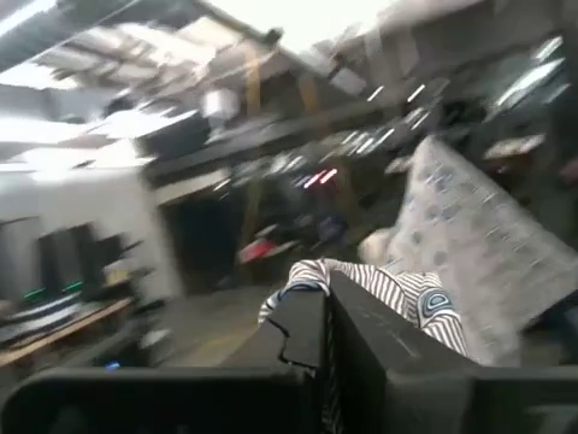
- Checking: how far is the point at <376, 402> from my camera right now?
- About 63 millimeters
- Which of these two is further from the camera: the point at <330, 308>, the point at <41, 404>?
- The point at <330, 308>
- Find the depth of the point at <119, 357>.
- About 3569 millimeters
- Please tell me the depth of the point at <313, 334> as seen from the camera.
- About 69 millimeters
